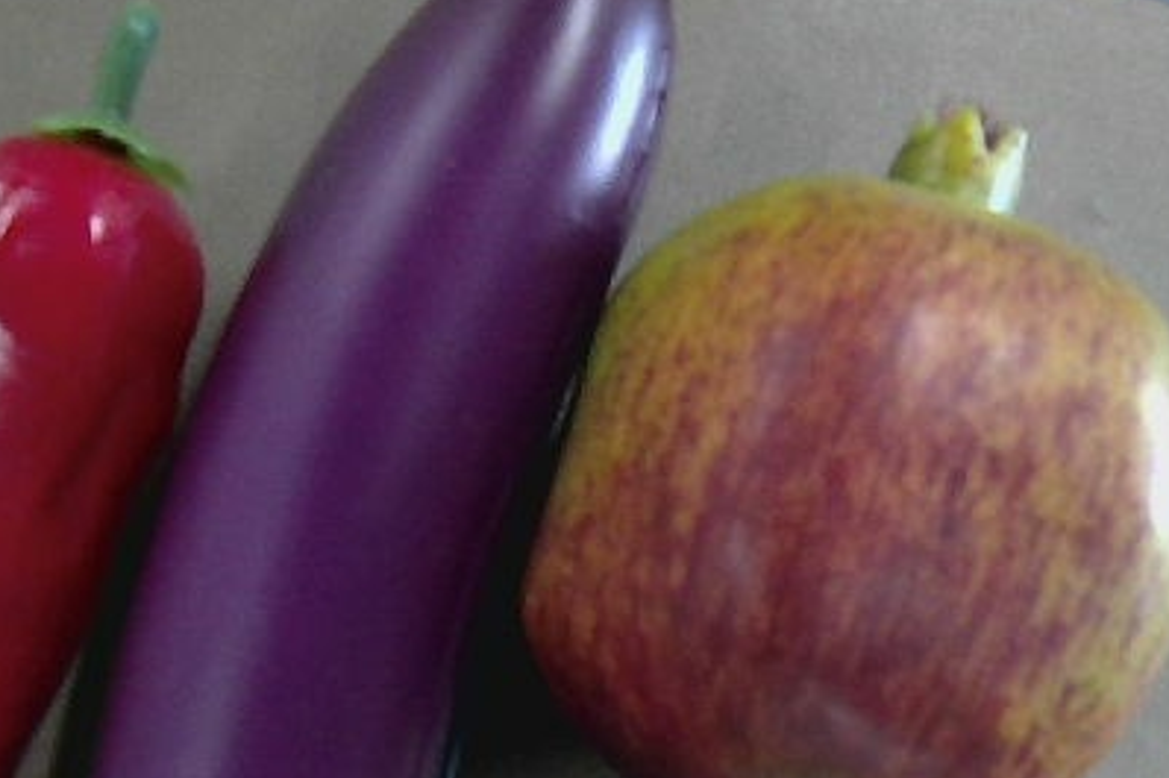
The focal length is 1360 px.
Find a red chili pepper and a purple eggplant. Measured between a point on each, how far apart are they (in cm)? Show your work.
Red chili pepper: at (51, 297), depth ~ 15.7 cm
Purple eggplant: at (415, 312), depth ~ 15.3 cm
Offset across the image ~ 4.2 cm
Depth offset = 15.7 - 15.3 = 0.4 cm
Straight-line distance = sqrt(offset across the image**2 + depth offset**2) = sqrt(4.2**2 + 0.4**2) = 4.2 cm
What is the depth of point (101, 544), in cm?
16.7
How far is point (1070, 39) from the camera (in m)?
0.21
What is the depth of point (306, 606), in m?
0.15
